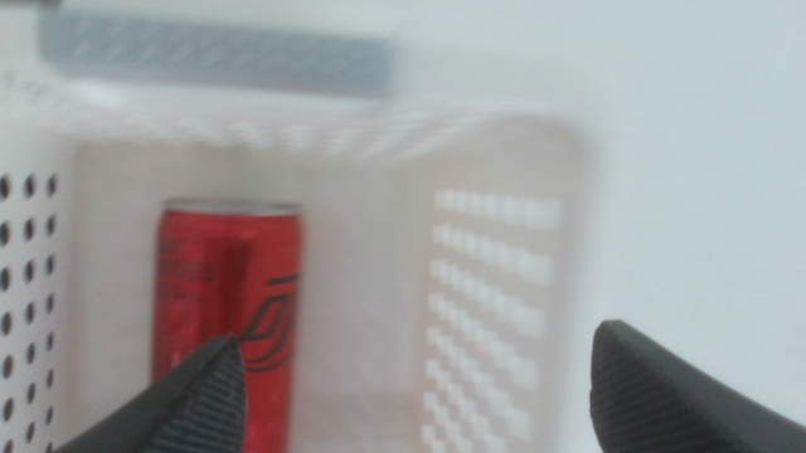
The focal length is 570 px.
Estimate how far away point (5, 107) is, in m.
0.175
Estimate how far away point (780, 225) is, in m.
0.306
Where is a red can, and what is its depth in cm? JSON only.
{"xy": [229, 315], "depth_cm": 21.3}
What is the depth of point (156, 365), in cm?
22.5
